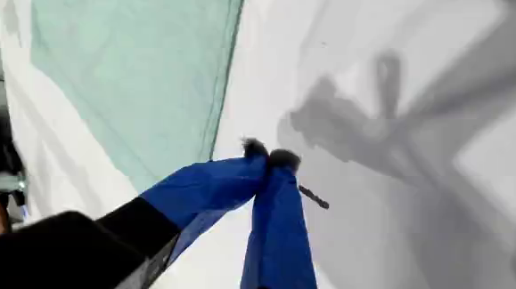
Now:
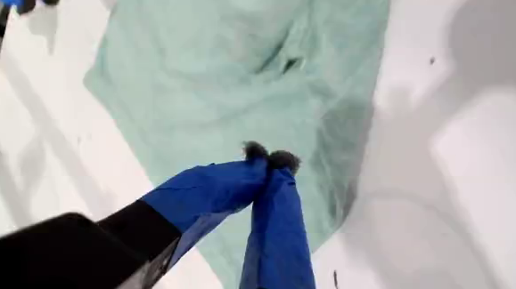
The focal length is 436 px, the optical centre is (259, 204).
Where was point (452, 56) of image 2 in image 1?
out of view
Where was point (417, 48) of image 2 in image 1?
out of view
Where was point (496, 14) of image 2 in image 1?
out of view
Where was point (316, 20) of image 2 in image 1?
out of view
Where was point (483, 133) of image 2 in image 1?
out of view
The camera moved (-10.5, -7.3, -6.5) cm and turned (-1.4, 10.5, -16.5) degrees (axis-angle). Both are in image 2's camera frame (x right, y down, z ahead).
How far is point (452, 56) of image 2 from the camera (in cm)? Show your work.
Match in image 1: out of view, so can't triangulate
Depth: about 24.0 cm
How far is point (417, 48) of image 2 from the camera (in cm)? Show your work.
Match in image 1: out of view, so can't triangulate
Depth: about 25.2 cm
